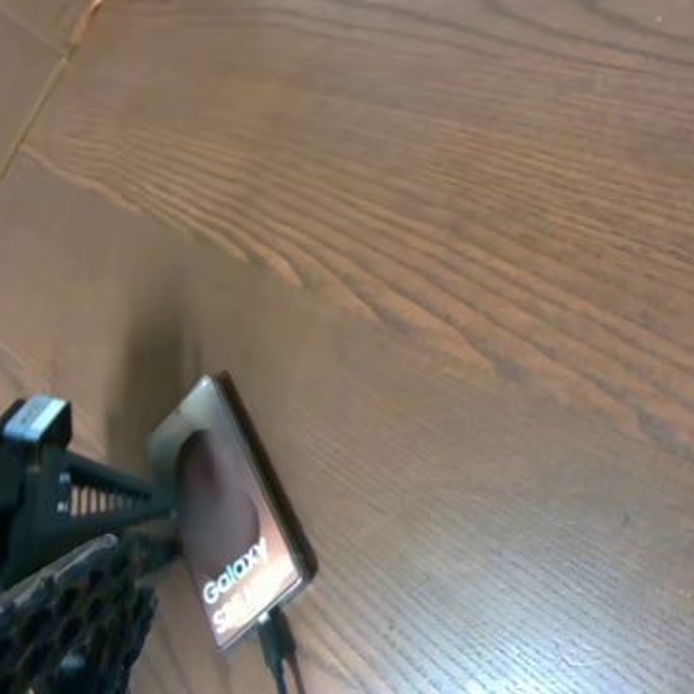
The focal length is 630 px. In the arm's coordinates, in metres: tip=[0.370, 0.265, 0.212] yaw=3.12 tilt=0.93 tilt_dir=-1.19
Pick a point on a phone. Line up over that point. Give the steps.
Phone: at (247, 556)
Spot straight below the gripper: (654, 599)
Offset right in the picture: about -0.229 m
Offset up in the picture: about 0.023 m
Picture right, in the arm's axes = (cos(yaw), sin(yaw)) = (cos(3.12), sin(3.12)) = (-1.000, 0.022)
Picture up, in the arm's axes = (-sin(yaw), cos(yaw)) = (-0.022, -1.000)
Move = offset right * picture right + offset up * picture up = -0.229 * (-1.000, 0.022) + 0.023 * (-0.022, -1.000) = (0.228, -0.028) m
New position = tip + move = (0.370, 0.265) + (0.228, -0.028) = (0.598, 0.237) m
Distance to move = sqrt(0.228^2 + (-0.028)^2) = 0.230 m
Already lined up (within 0.02 m)? 0.230 >= 0.02, so no
